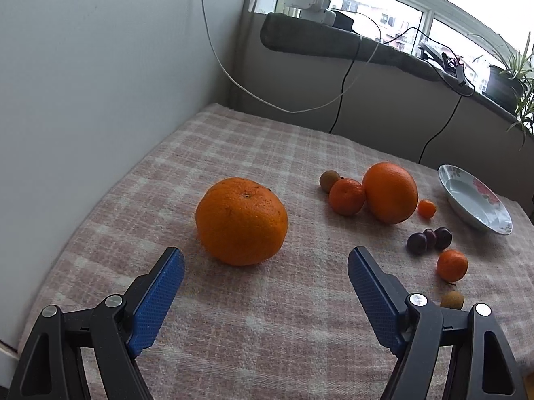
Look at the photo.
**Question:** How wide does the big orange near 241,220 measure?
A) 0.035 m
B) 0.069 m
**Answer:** B) 0.069 m

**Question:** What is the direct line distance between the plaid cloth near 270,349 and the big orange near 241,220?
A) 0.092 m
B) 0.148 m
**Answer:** A) 0.092 m

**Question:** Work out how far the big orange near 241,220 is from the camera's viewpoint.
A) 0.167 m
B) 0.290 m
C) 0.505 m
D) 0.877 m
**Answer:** A) 0.167 m

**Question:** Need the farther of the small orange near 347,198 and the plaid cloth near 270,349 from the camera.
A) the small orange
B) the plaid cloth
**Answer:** A) the small orange

